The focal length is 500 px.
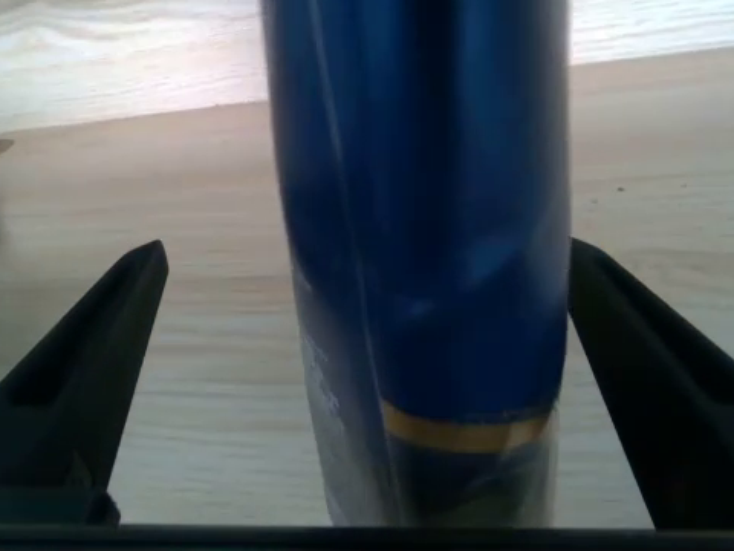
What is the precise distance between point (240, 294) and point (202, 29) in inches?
9.85

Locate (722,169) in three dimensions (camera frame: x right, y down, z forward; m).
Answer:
(0.173, -0.052, 0.257)

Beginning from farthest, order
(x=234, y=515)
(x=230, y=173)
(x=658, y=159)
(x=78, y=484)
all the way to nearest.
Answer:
1. (x=230, y=173)
2. (x=658, y=159)
3. (x=234, y=515)
4. (x=78, y=484)

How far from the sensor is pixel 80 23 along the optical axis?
14.91 inches

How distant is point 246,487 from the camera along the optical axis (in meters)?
0.166

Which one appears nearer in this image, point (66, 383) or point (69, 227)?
point (66, 383)

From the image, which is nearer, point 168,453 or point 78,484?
point 78,484

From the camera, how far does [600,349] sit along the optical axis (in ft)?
0.339

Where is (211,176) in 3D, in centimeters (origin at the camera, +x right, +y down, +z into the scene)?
(-10.3, -6.5, 32.6)

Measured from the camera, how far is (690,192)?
0.248 metres

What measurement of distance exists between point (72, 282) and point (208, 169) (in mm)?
117

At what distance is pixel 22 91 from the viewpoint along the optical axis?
1.382 feet

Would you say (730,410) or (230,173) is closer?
(730,410)

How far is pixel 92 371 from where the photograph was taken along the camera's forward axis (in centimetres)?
7.8

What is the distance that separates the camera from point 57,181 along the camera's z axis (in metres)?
0.357

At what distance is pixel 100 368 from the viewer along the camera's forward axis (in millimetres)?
81

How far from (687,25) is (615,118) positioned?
0.095 meters

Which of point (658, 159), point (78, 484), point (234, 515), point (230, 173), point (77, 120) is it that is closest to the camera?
point (78, 484)

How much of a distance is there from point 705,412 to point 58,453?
0.309ft

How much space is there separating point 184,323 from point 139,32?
27.9 cm

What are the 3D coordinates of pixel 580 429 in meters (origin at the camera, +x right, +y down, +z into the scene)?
(0.070, 0.051, 0.170)

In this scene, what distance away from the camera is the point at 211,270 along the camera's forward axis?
0.254 m

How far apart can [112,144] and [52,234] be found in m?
0.120
